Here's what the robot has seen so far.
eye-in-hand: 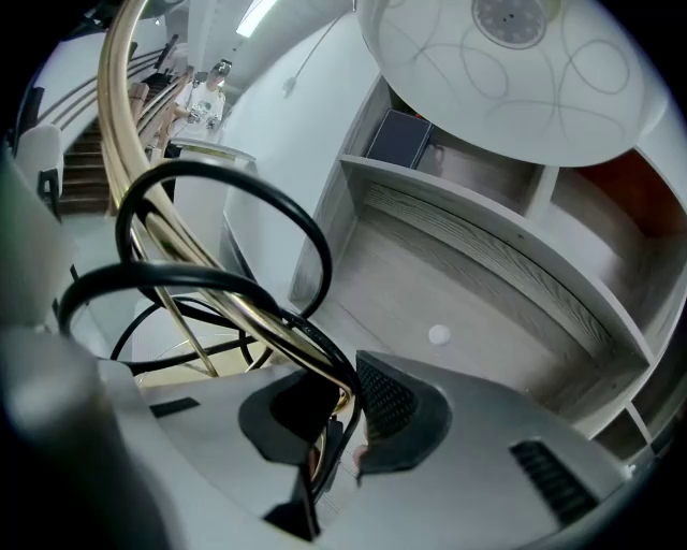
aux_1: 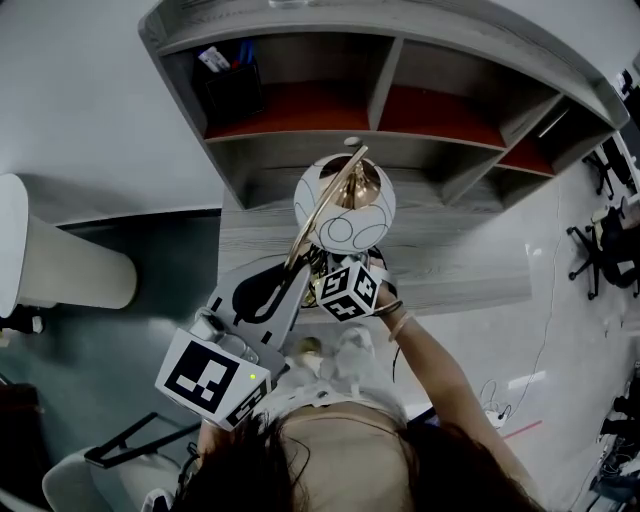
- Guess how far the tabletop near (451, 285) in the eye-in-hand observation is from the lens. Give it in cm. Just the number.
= 28.7
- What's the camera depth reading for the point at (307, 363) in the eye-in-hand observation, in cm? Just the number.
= 8.1
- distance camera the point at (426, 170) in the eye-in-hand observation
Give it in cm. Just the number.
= 28.8
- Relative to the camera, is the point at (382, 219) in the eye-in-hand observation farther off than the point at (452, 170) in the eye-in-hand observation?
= yes
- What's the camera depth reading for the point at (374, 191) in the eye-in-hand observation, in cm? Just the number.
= 34.5
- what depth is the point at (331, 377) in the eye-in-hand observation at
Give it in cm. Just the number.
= 8.7
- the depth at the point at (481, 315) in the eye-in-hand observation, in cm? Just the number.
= 25.3
